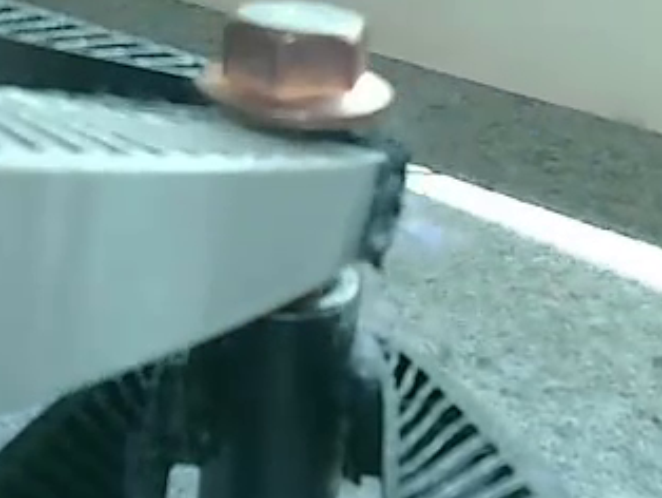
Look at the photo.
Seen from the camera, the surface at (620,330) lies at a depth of 14 inches.
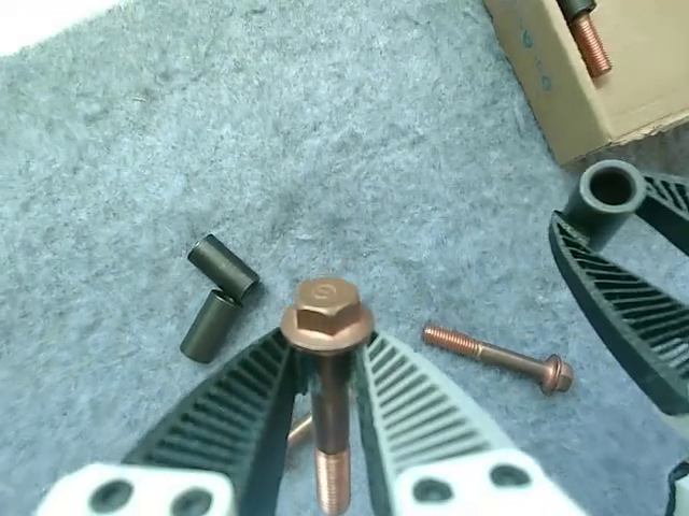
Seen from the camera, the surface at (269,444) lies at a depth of 4 inches.
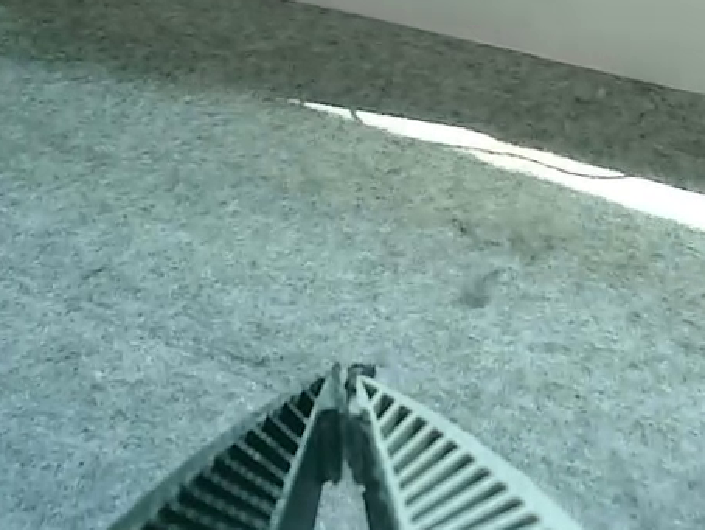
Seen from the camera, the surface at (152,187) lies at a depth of 14 inches.
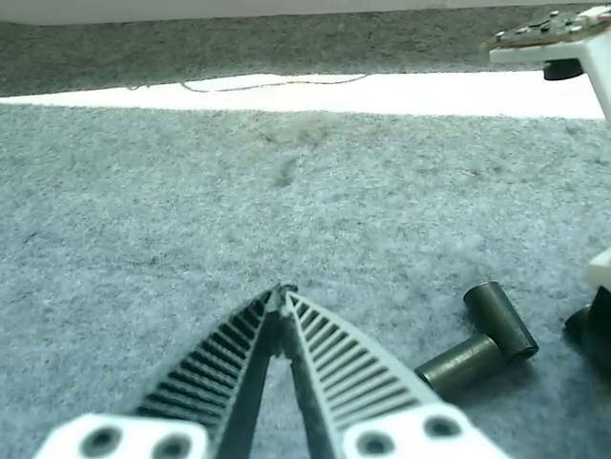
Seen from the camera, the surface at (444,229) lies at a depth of 9 inches.
